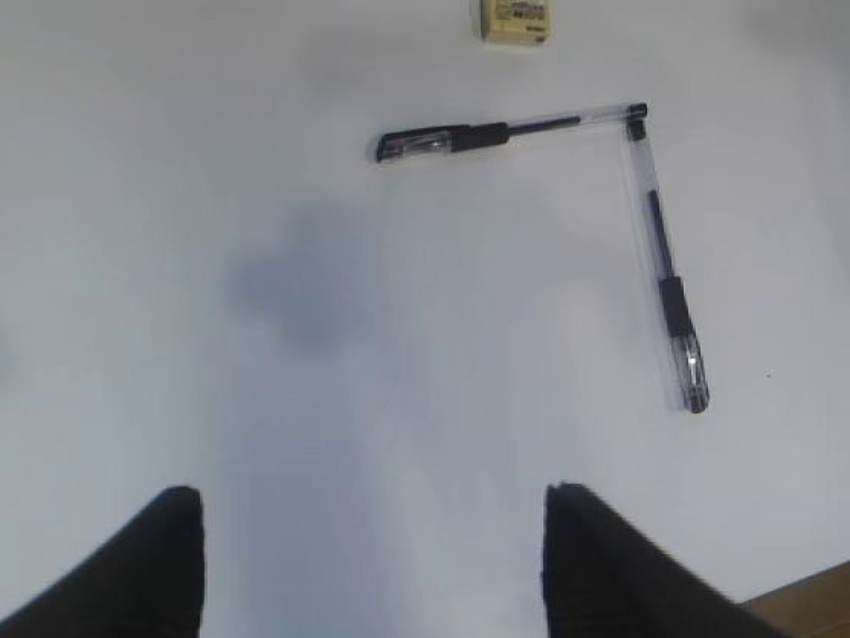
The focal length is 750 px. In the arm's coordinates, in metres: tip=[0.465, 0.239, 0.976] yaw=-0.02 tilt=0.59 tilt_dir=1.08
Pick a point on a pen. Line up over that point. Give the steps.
Pen: pixel (450, 138)
Spot straight below the gripper: (228, 486)
Offset right in the image: about 0.098 m
Offset up in the image: about 0.162 m
Image right, in the arm's axes = (cos(yaw), sin(yaw)) = (cos(-0.02), sin(-0.02)) = (1.000, -0.020)
Image up, in the arm's axes = (-sin(yaw), cos(yaw)) = (0.020, 1.000)
Move = offset right * image right + offset up * image up = 0.098 * (1.000, -0.020) + 0.162 * (0.020, 1.000) = (0.101, 0.160) m
Target = tip + move = (0.465, 0.239) + (0.101, 0.160) = (0.566, 0.399) m
Distance to move = sqrt(0.101^2 + 0.160^2) = 0.189 m
Lined up before moving (within 0.02 m)? 0.189 >= 0.02, so no
